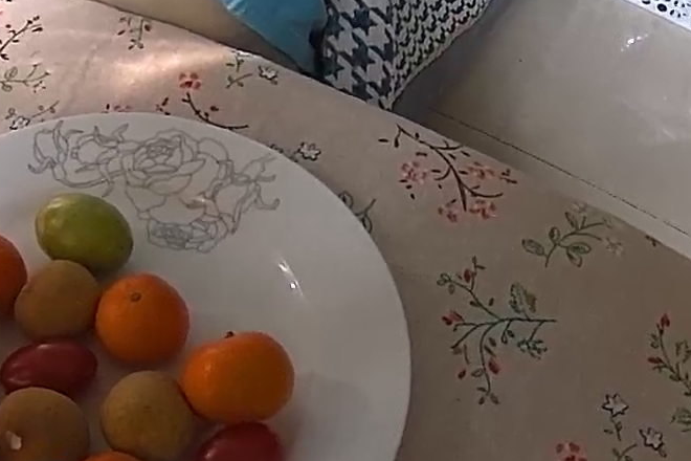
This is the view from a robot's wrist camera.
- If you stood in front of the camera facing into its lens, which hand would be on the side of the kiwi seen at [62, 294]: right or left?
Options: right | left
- right
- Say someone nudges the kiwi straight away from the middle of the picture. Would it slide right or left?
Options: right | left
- left
